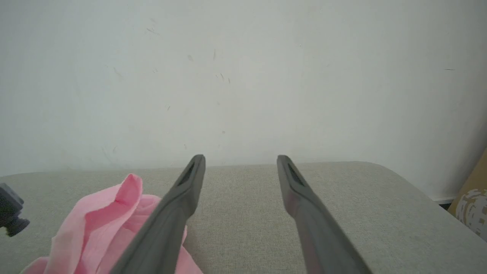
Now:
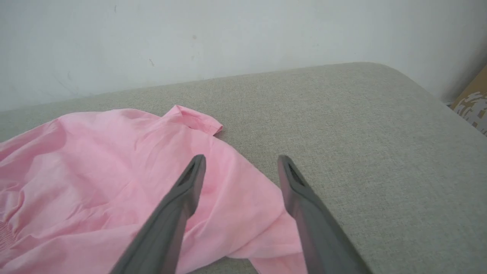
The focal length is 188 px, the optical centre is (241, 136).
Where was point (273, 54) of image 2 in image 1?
[285, 148]
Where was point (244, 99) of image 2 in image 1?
[262, 189]
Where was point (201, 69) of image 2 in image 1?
[223, 155]
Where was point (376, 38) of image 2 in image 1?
[372, 141]
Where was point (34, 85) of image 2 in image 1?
[82, 152]
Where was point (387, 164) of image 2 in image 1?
[387, 262]
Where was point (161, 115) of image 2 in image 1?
hidden
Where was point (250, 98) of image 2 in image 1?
[268, 189]
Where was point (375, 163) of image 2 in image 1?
[377, 260]
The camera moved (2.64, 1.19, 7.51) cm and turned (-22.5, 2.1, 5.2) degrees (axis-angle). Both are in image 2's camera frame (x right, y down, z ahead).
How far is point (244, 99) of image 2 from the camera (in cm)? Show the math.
Match in image 1: (262, 189)
Lens distortion: small
Without the rotation = (262, 189) rotated by (22.5, -2.1, -5.2) degrees = (256, 112)
Parallax in y = 112 - 99 = 13 px
Pixels from centre = 112 - 136 = -24 px
Depth = (focal length × move down - pixels from centre × move ahead) / parallax = (188 × 1.19 - (-24) × 7.51) / 13 = (223.72 - (-180.24)) / 13 = 403.96 / 13 = 31.1 cm
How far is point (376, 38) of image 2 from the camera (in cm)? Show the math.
Match in image 1: (372, 141)
Lens distortion: too large to triangulate
Depth by eye ≈ 49.9 cm
